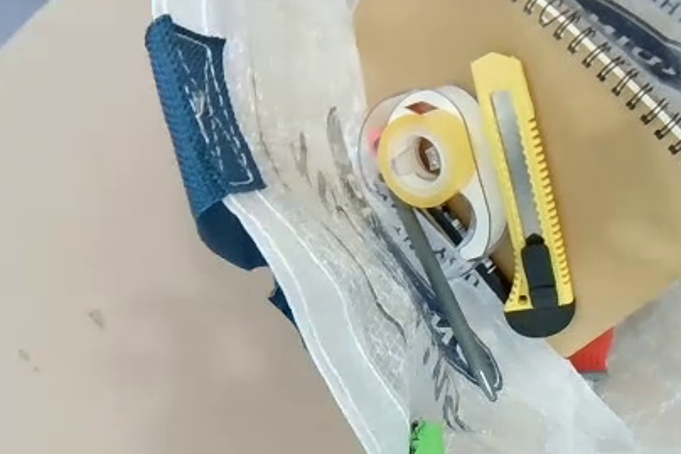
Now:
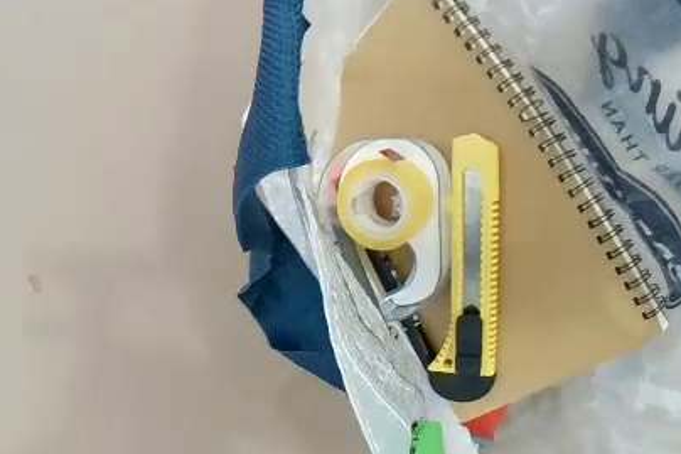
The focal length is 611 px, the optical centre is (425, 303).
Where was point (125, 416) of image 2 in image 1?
[214, 428]
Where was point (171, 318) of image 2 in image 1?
[238, 320]
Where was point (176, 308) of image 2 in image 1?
[241, 309]
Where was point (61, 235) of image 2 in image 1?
[111, 266]
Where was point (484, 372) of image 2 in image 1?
[562, 300]
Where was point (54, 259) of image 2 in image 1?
[109, 291]
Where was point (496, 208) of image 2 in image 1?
[534, 125]
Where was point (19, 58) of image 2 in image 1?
[28, 109]
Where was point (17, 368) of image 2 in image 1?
[97, 407]
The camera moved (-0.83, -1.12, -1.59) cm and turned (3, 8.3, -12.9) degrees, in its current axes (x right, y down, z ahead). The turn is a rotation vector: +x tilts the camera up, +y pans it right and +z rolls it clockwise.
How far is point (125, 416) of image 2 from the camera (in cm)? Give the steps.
Same point in image 1: (214, 428)
Lens distortion: too large to triangulate
Depth ≈ 33.6 cm
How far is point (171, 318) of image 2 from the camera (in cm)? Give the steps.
Same point in image 1: (238, 320)
Lens distortion: too large to triangulate
Depth ≈ 34.4 cm
